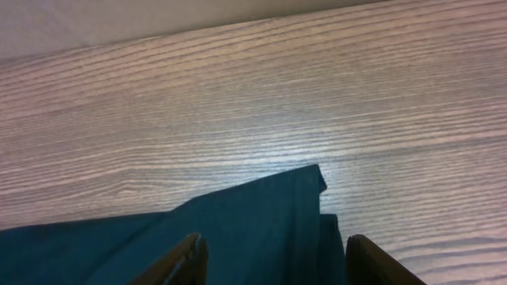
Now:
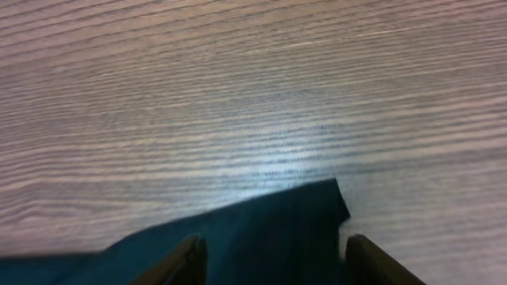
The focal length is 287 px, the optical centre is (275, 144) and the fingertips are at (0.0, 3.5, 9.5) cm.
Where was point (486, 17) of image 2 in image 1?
[415, 63]
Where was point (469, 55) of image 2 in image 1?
[404, 88]
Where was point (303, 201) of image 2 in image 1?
[296, 179]
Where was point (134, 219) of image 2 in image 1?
[191, 191]
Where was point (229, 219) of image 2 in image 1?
[243, 193]
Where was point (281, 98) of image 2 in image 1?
[284, 115]
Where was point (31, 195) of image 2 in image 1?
[124, 177]
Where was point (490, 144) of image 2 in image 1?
[415, 143]
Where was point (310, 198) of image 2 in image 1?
[300, 177]
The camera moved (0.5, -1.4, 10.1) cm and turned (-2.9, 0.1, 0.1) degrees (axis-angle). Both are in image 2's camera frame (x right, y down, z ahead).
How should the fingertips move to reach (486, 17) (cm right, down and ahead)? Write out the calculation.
Match in image 1: (415, 63)
Lens distortion: small
Corrected for the turn = (415, 63) rotated by (2.9, -0.1, -0.1) degrees = (416, 47)
Parallax in x = 416 - 486 = -70 px
Pixels from centre = 416 - 275 = 141 px
Depth = (focal length · move right - pixels from centre · move ahead) / parallax = (287 · 0.5 - 141 · 10.1) / (-70) = (143.5 - 1424.1) / (-70) = -1280.6 / (-70) = 18.3 cm
Right of the camera ≈ 13.6 cm
Down from the camera ≈ -8.2 cm
Offset = (right, down, depth) - fingertips = (13.6, -8.2, 18.3) - (0.0, 3.5, 9.5) = (13.6, -11.7, 8.8) cm
Between the fingers? no
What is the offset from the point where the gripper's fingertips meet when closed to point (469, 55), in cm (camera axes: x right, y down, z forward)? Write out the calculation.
Match in image 1: (404, 88)
Lens distortion: small
Corrected for the turn = (404, 88) rotated by (2.9, -0.1, -0.1) degrees = (405, 73)
Parallax in x = 405 - 469 = -64 px
Pixels from centre = 405 - 275 = 130 px
Depth = (focal length · move right - pixels from centre · move ahead) / parallax = (287 · 0.5 - 130 · 10.1) / (-64) = (143.5 - 1313) / (-64) = -1169.5 / (-64) = 18.3 cm
Right of the camera ≈ 12.6 cm
Down from the camera ≈ -5.8 cm
Offset = (right, down, depth) - fingertips = (12.6, -5.8, 18.3) - (0.0, 3.5, 9.5) = (12.6, -9.3, 8.8) cm
Between the fingers? no
